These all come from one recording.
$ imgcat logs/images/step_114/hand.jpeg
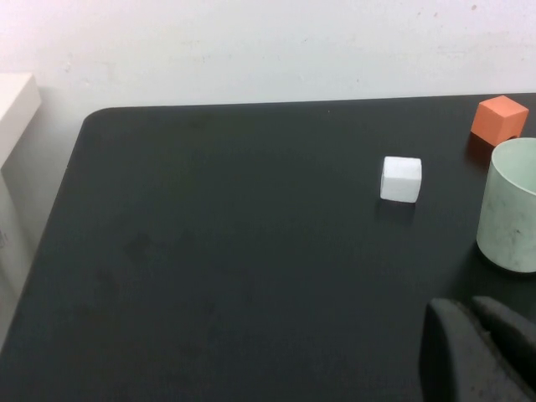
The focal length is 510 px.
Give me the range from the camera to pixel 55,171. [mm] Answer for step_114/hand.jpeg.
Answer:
about 652 mm
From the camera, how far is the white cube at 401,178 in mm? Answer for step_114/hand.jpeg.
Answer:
about 460 mm
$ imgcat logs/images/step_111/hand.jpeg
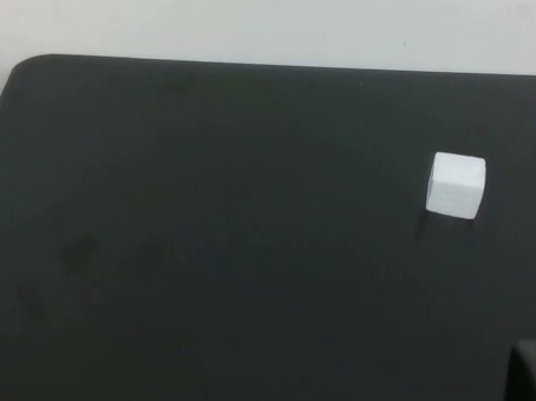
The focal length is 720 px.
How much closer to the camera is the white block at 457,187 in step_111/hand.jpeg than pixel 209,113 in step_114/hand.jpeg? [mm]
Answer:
139 mm
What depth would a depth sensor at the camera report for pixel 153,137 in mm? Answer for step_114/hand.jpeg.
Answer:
about 555 mm
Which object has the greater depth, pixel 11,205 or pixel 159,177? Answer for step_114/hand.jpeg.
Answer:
pixel 11,205
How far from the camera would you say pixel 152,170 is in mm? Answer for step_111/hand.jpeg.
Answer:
about 489 mm
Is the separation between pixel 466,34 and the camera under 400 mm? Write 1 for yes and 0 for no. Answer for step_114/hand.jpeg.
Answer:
0
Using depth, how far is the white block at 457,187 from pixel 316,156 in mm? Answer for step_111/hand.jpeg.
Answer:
about 107 mm
